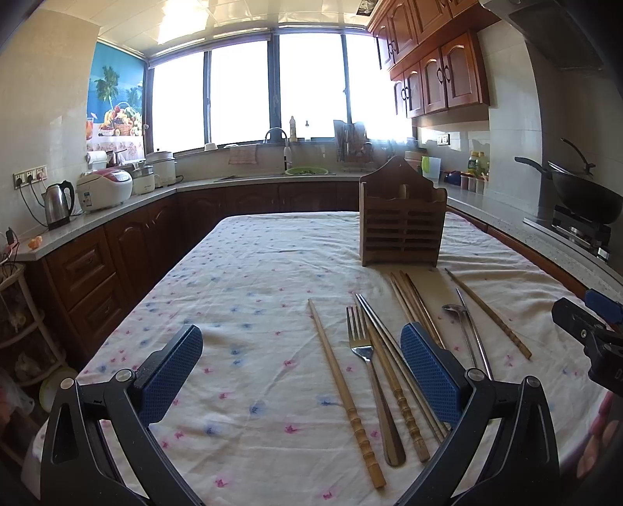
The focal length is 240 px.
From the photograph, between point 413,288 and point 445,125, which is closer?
point 413,288

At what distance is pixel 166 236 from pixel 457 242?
148.6 centimetres

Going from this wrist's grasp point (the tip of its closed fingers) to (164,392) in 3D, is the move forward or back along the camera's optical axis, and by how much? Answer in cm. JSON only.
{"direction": "back", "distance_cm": 6.3}

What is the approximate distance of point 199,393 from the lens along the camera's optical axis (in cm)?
17.1

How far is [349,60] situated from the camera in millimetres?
1659

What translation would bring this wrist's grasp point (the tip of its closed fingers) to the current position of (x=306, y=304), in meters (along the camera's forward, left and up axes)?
(0.168, -0.008, -0.027)

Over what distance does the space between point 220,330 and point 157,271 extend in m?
1.227

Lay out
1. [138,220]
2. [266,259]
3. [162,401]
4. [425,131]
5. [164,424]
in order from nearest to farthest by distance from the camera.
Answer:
[162,401]
[164,424]
[266,259]
[138,220]
[425,131]

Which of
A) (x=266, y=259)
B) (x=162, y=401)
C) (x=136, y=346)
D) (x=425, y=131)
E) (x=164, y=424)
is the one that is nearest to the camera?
(x=162, y=401)

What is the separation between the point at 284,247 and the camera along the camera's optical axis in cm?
48.0

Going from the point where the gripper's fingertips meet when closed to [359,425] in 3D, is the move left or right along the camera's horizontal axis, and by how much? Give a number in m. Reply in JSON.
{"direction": "right", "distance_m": 0.045}

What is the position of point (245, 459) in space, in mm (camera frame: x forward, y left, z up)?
(118, 37, -140)

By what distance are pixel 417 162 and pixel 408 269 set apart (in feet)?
5.008

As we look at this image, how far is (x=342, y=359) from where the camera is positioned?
211 millimetres

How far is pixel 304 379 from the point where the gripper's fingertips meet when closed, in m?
0.094

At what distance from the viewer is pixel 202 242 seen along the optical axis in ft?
1.752

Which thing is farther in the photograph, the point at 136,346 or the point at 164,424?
the point at 136,346

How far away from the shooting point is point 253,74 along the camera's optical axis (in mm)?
1735

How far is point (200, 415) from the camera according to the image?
14.9cm

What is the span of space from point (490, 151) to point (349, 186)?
34.44 inches

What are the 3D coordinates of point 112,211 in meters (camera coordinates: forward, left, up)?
(0.874, 0.887, 0.211)

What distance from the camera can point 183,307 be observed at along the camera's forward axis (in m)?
0.293

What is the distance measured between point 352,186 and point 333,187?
120 mm

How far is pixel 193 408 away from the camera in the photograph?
15.5 cm

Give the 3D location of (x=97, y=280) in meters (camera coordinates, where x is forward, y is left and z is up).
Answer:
(0.747, 0.853, -0.105)

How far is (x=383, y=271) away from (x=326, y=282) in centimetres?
10.0

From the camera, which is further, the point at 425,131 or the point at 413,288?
the point at 425,131
